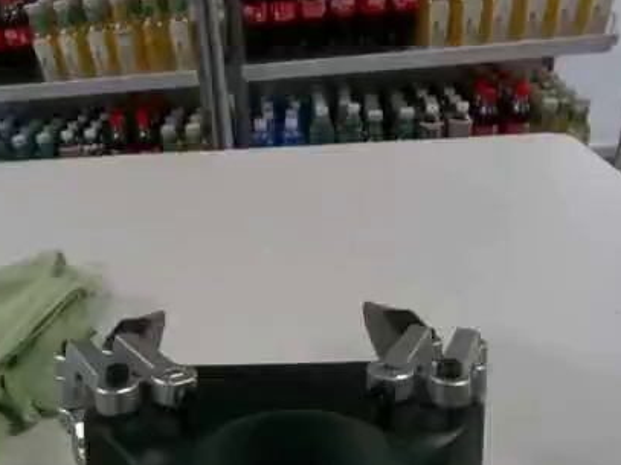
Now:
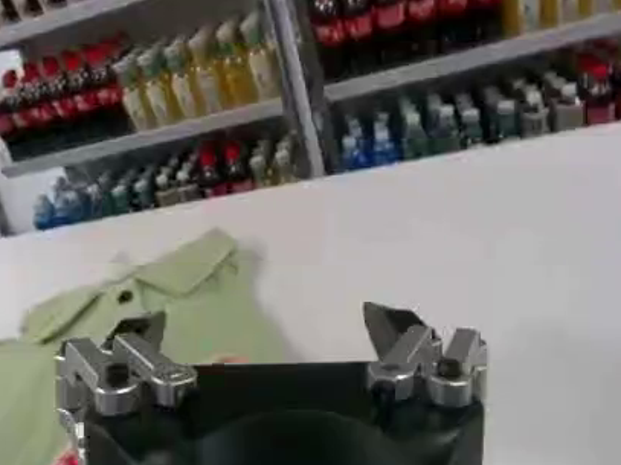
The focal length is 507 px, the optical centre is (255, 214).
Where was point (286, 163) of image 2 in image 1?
[196, 136]
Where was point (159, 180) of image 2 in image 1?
[64, 135]
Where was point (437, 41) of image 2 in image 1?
[353, 40]
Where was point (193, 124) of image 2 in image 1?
[106, 82]
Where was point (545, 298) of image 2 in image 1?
[382, 282]
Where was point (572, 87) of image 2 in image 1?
[466, 105]
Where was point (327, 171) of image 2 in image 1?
[237, 147]
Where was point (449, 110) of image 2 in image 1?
[356, 108]
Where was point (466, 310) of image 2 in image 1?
[313, 286]
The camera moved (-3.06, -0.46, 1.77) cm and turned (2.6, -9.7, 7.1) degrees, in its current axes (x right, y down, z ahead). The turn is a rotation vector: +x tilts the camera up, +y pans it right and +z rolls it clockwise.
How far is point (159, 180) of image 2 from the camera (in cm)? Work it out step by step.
Same point in image 1: (64, 135)
Lens distortion: small
With the camera's turn undone = (64, 135) rotated by (-2.6, 9.7, -7.1) degrees = (151, 179)
Parallax in x = 151 - 159 = -8 px, too small to triangulate
Depth ≈ 144.9 cm
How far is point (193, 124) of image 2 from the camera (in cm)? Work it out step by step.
Same point in image 1: (106, 82)
Lens distortion: small
With the camera's turn undone = (106, 82) rotated by (-2.6, 9.7, -7.1) degrees = (184, 124)
Parallax in x = 184 - 193 = -9 px, too small to triangulate
Depth ≈ 133.8 cm
